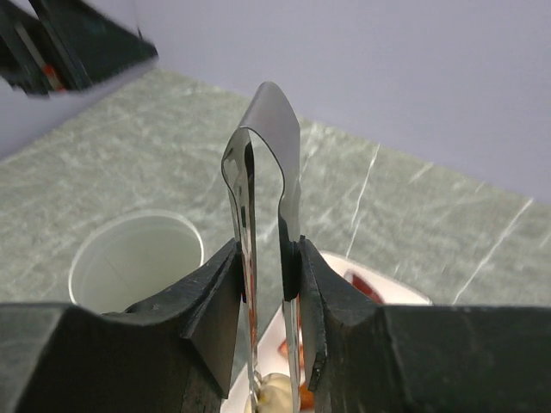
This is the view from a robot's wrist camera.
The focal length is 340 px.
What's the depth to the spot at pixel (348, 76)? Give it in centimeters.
54.3 cm
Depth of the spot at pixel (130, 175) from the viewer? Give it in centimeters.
54.5 cm
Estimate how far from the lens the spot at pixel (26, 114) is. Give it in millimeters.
602 mm
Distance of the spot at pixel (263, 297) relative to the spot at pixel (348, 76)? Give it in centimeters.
36.9 cm
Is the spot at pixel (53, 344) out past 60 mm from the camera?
no
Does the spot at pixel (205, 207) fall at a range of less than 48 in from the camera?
yes
